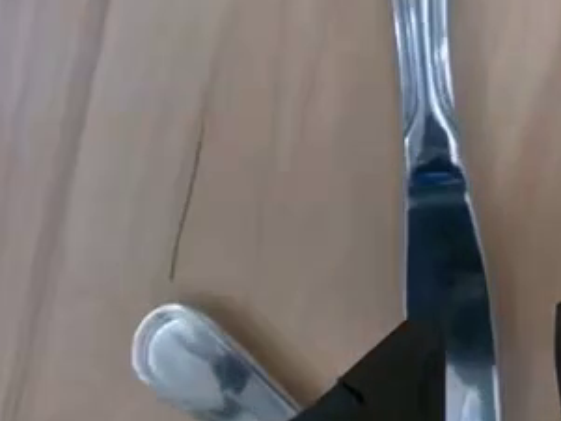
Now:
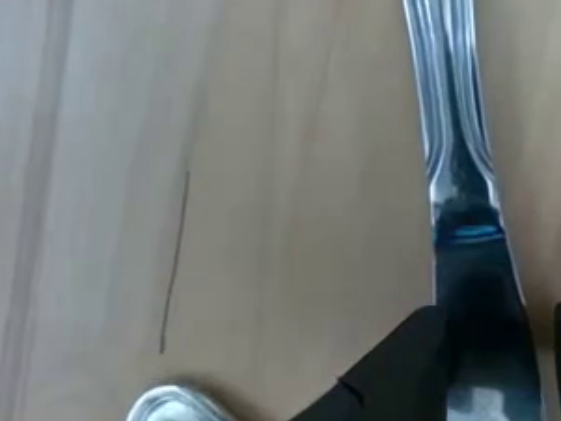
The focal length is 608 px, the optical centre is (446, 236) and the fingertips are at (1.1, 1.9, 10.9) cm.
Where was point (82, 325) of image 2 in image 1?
[101, 263]
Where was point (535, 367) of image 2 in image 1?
[486, 299]
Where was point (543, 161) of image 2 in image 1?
[498, 124]
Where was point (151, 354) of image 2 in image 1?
[162, 281]
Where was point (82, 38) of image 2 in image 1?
[120, 25]
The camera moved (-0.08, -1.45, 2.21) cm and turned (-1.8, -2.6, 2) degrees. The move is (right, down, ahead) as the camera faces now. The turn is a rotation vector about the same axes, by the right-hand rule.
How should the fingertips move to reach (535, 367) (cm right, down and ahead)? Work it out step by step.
Same point in image 1: (486, 299)
Lens distortion: small
Without the rotation = (486, 299) rotated by (1.8, 2.6, -2) degrees = (516, 278)
Shift in y = 278 - 367 = -89 px
Pixels from centre = 278 - 236 = 42 px
Depth = (focal length × move down - pixels from centre × move ahead) / shift = (608 × (-1.45) - 42 × 2.21) / (-89) = (-881.6 - 92.82) / (-89) = -974.42 / (-89) = 10.9 cm
Right of the camera = (x - centre x) × depth / focal length = (535 - 446) × 10.9 / 608 = 1.6 cm
Down from the camera = (y - centre y) × depth / focal length = (367 - 236) × 10.9 / 608 = 2.3 cm
Offset = (right, down, depth) - fingertips = (1.6, 2.3, 10.9) - (1.1, 1.9, 10.9) = (0.5, 0.4, 0.0) cm
Would the fingertips close on that exact spot? yes
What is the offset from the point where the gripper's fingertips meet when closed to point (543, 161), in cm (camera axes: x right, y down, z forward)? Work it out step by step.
Same point in image 1: (498, 124)
Lens distortion: small
Without the rotation = (498, 124) rotated by (1.8, 2.6, -2) degrees = (522, 101)
Shift in y = 101 - 161 = -60 px
Pixels from centre = 101 - 236 = -135 px
Depth = (focal length × move down - pixels from centre × move ahead) / shift = (608 × (-1.45) - (-135) × 2.21) / (-60) = (-881.6 - (-298.35)) / (-60) = -583.25 / (-60) = 9.7 cm
Right of the camera = (x - centre x) × depth / focal length = (543 - 446) × 9.7 / 608 = 1.5 cm
Down from the camera = (y - centre y) × depth / focal length = (161 - 236) × 9.7 / 608 = -1.2 cm
Offset = (right, down, depth) - fingertips = (1.5, -1.2, 9.7) - (1.1, 1.9, 10.9) = (0.4, -3.1, -1.2) cm
Would the fingertips close on that exact spot? no
